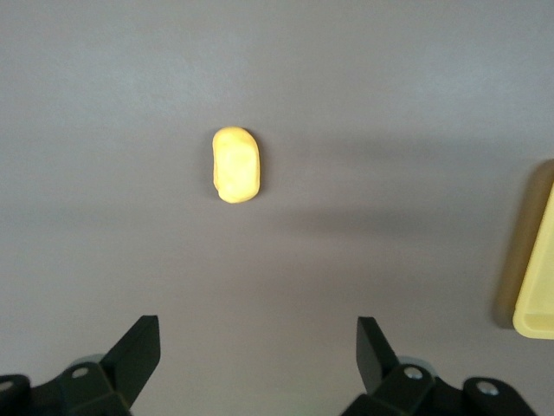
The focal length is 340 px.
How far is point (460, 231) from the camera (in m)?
0.46
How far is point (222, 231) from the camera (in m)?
0.46
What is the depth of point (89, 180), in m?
0.44
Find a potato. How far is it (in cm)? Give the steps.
Position in the image: (237, 165)
Opposite edges: (235, 126), (237, 203)
Apparent size = √((237 - 235)² + (203 - 126)²) = 77 px
Physical size ≈ 8.9 cm
Distance from the camera = focal length × physical size / apparent size = 340 × 8.9 / 77 = 39.3 cm
